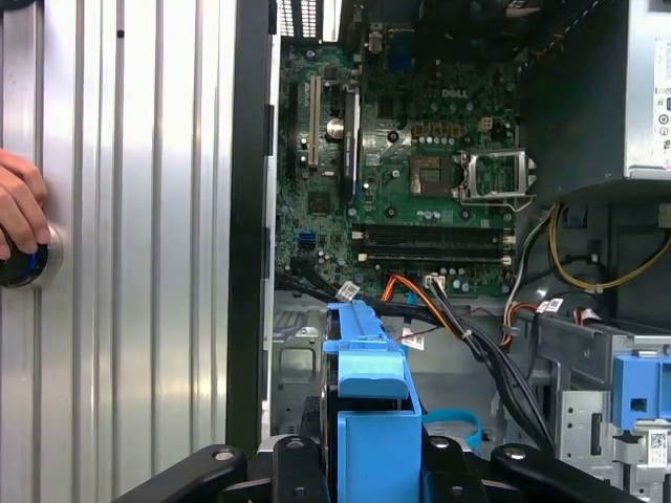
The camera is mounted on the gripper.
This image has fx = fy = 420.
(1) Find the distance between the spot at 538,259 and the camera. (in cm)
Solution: 42.7 centimeters
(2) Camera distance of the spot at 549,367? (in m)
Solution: 0.423 meters
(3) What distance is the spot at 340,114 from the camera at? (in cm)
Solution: 40.5 centimeters
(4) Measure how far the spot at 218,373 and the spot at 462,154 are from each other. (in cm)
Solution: 33.1 centimeters
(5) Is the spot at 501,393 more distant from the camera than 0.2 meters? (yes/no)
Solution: Yes
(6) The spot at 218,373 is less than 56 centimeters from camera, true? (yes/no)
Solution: Yes
